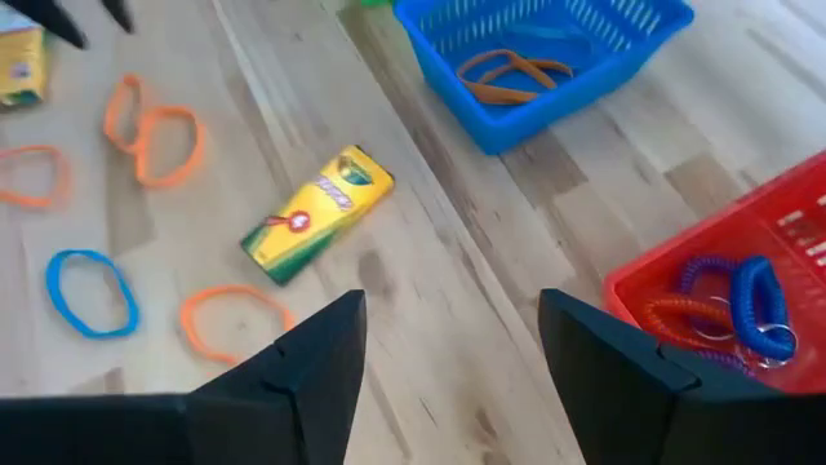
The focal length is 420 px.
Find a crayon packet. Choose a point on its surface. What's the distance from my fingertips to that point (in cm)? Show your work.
Where the fingertips would meet: at (461, 303), depth: about 10.9 cm
Crayon packet: at (316, 211), depth: about 26.1 cm
Ahead = object depth - fingertip depth = 26.1 - 10.9 = 15.2 cm
Right of the fingertips: about -7.6 cm
Down from the fingertips: about -3.1 cm
Total distance = sqrt(ahead^2 + right^2 + down^2) = sqrt(15.2^2 + (-7.6)^2 + (-3.1)^2) = 17.3 cm
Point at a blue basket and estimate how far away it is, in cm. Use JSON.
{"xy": [542, 60], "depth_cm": 30.2}
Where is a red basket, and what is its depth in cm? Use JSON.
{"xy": [722, 304], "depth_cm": 23.4}
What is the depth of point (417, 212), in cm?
27.1
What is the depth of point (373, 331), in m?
0.24
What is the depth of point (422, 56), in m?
0.27
